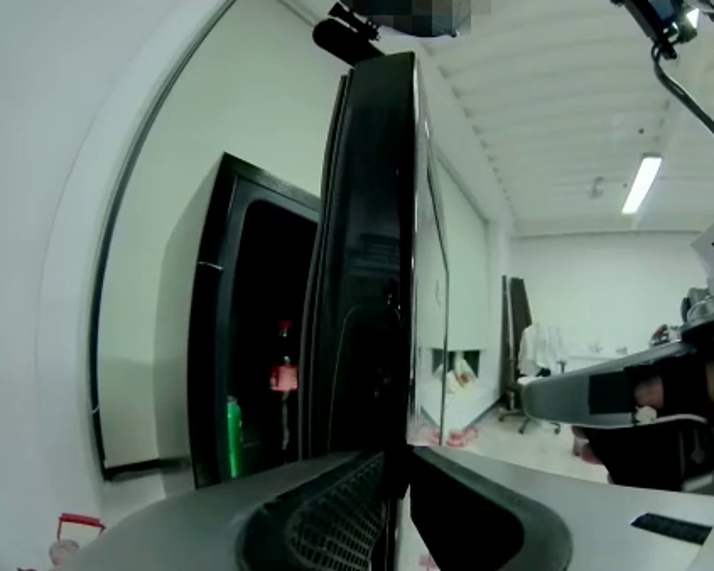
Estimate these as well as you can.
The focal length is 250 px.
Input: Estimate the distance from the camera to pixel (527, 284).
A: 3.7 metres
B: 2.0 metres
Output: A
Input: What's the distance from my viewpoint to pixel (503, 212)?
A: 2.5 metres
B: 3.8 metres
Output: B
Input: how far pixel (459, 252) from pixel (574, 318)
A: 1.3 metres
B: 4.5 metres
C: 0.7 metres
D: 2.4 metres
Output: D
